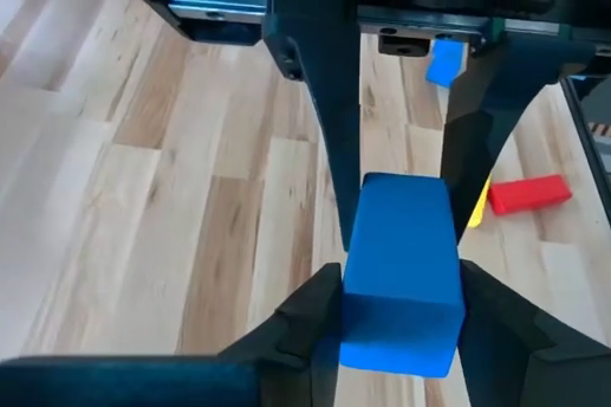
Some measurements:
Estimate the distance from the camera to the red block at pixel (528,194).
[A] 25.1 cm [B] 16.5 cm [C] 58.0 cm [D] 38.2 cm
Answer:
[D]
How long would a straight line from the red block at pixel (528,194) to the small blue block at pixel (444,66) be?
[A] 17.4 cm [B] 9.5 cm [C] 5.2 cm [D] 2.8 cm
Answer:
[A]
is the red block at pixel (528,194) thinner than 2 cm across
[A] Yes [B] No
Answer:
[B]
